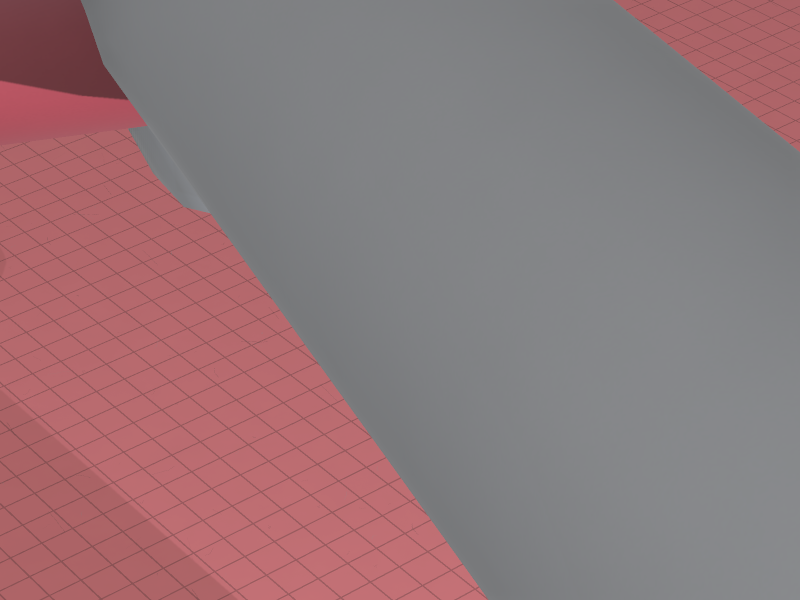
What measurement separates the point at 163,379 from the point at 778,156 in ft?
8.51

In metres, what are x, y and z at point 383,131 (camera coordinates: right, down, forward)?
(-0.003, -0.027, 0.391)

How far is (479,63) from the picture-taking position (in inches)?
15.33

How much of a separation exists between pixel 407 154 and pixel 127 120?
18.7 centimetres

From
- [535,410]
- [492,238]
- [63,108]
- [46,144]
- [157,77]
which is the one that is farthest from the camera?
[46,144]

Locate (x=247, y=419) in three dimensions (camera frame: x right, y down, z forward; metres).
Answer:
(-0.182, 0.142, 2.865)

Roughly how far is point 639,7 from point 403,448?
11.207ft

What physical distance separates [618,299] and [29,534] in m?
2.41

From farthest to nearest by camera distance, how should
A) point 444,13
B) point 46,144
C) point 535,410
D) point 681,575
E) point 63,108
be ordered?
point 46,144
point 63,108
point 444,13
point 535,410
point 681,575

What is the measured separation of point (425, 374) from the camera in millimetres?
362

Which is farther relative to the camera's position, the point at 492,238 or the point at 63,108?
the point at 63,108

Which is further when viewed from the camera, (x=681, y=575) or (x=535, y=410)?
(x=535, y=410)

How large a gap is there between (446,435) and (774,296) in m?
0.06

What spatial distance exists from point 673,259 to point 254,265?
128mm

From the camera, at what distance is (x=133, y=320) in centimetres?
303.9

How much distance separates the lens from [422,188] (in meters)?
0.38

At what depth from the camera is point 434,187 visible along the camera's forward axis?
1.225ft

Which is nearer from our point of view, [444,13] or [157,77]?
[444,13]

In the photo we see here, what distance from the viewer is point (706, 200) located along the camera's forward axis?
0.34 m

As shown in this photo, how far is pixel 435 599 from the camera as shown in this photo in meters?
2.60

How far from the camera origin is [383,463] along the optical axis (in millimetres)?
2793

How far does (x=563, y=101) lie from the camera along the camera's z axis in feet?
1.23

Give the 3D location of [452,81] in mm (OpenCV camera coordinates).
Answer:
(9, -35, 389)
